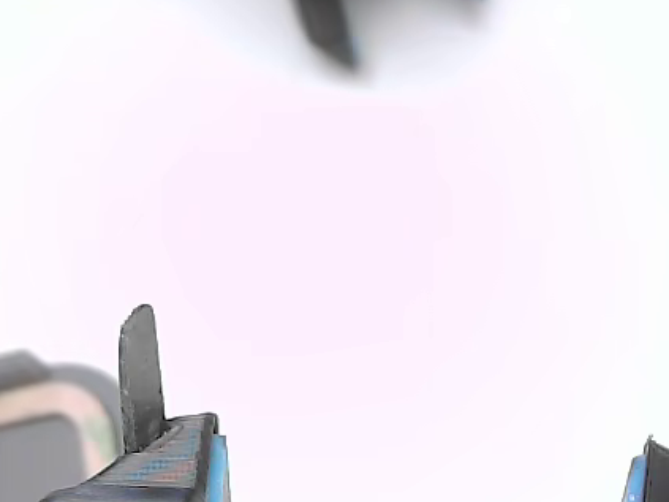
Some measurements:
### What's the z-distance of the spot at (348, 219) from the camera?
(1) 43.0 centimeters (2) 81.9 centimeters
(1) 43.0 centimeters

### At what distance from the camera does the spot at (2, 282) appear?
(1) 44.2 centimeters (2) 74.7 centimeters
(1) 44.2 centimeters

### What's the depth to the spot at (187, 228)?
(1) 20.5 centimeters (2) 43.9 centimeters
(2) 43.9 centimeters

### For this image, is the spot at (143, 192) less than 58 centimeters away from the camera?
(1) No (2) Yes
(2) Yes

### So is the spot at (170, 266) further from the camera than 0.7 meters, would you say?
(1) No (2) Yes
(1) No

